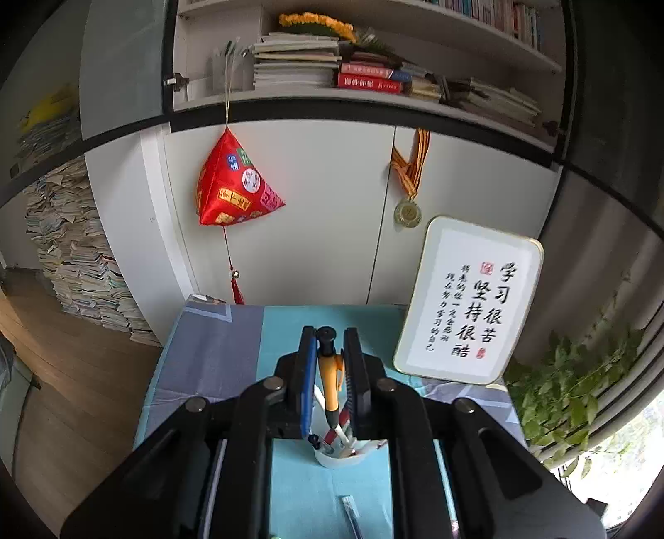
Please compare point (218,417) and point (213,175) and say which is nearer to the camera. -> point (218,417)
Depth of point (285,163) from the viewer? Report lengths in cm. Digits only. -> 49.9
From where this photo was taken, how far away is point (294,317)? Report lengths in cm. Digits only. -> 45.0
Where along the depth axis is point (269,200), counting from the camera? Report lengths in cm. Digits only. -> 50.2
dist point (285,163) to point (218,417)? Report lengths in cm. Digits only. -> 51.7
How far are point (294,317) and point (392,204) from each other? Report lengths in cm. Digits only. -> 33.7
